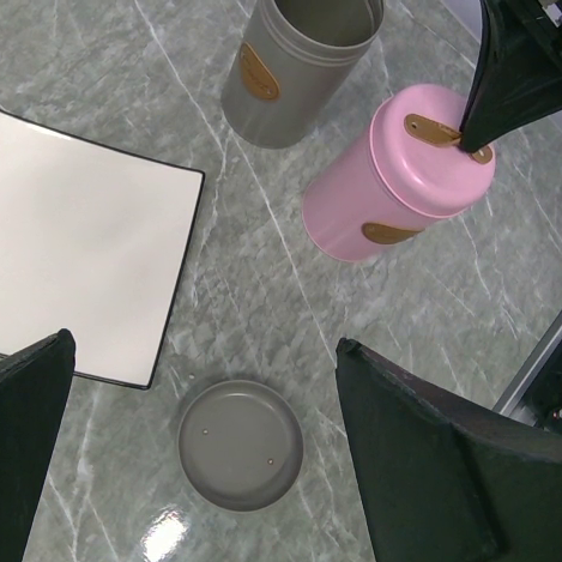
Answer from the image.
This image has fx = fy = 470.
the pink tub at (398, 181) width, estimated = 97mm
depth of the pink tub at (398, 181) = 353mm
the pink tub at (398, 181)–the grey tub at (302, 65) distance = 127mm
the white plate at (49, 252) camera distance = 419mm
